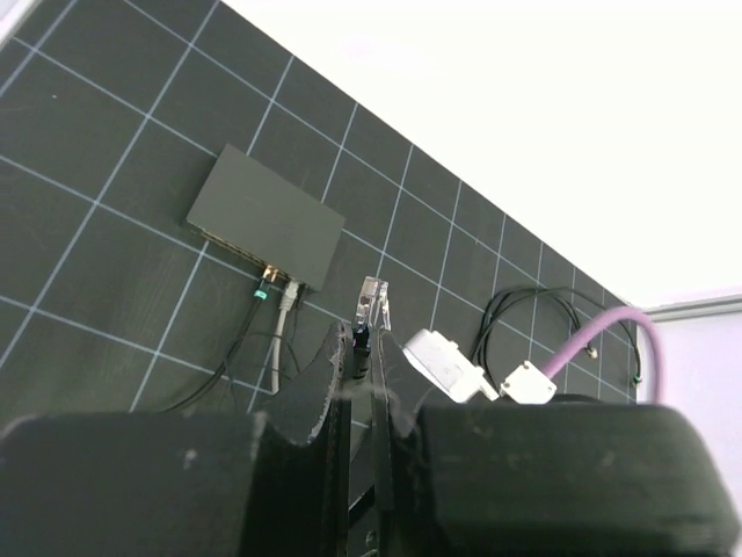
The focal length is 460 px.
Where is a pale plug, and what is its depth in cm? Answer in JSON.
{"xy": [291, 296], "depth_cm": 49.3}
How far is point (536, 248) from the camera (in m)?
0.810
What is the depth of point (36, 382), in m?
0.362
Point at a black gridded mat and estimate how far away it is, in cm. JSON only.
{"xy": [106, 152], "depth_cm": 42.8}
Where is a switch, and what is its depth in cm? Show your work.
Location: (264, 219)
Edge pixels: (204, 182), (333, 252)
Span in pixels = √((333 - 204)² + (252 - 182)²) = 147 px
Actual span ≈ 15.5 cm
Depth = focal length × actual span / span in pixels = 460 × 15.5 / 147 = 48.5 cm
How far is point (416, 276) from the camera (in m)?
0.629
